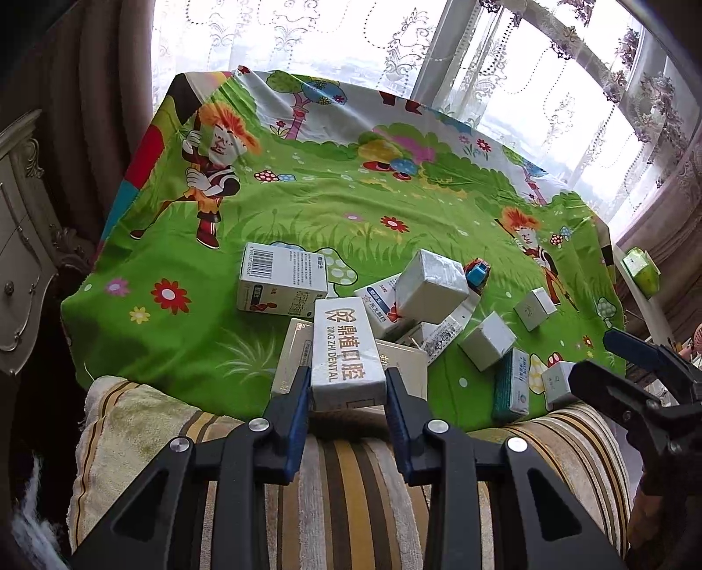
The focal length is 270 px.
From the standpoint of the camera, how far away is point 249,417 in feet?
0.548

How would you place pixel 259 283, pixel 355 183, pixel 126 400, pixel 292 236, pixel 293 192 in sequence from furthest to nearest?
pixel 355 183 → pixel 293 192 → pixel 292 236 → pixel 259 283 → pixel 126 400

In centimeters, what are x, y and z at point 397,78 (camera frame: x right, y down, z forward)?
(11.9, -52.6, 46.1)

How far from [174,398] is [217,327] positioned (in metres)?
0.069

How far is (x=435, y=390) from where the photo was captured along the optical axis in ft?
0.735

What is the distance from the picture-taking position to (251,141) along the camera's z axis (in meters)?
0.351

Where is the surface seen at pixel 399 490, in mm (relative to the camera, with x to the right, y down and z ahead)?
(28, 97, 115)

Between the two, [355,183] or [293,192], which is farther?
[355,183]

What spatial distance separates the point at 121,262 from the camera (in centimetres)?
19.5

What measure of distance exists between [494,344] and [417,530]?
0.184 meters

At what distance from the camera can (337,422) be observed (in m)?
0.160

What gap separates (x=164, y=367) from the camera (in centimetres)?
15.7

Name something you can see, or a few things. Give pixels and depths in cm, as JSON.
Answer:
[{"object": "long white box", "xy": [346, 350], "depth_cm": 12.3}]

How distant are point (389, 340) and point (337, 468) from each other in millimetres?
119

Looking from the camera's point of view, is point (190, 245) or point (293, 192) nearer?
point (190, 245)

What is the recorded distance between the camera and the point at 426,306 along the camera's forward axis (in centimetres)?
19.7

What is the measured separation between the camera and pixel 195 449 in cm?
6.8

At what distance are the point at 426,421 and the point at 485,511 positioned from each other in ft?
0.291
